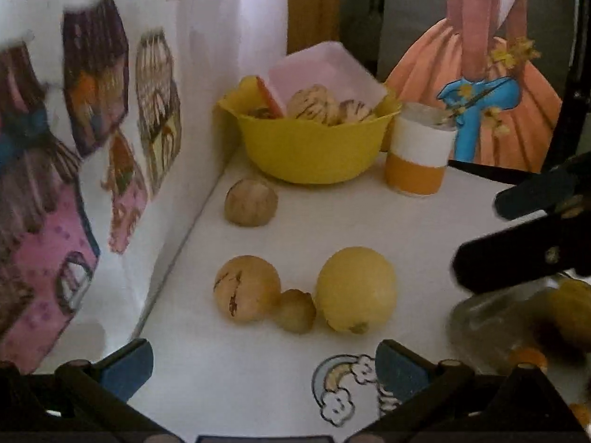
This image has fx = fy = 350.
gripper aperture needed for the large yellow lemon at (356, 287)?
(A) 5.2 centimeters (B) 2.5 centimeters (C) 10.9 centimeters (D) 22.8 centimeters
A

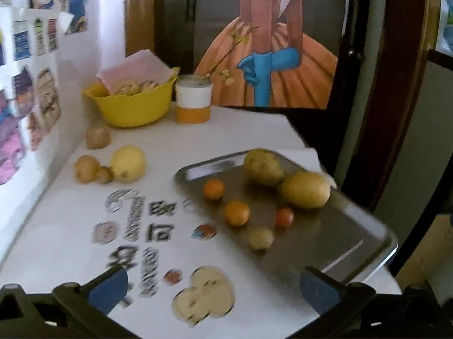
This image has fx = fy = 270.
gripper aperture needed for the orange-and-white cup at (193, 89)?
(A) 7.6 centimeters (B) 4.5 centimeters
A

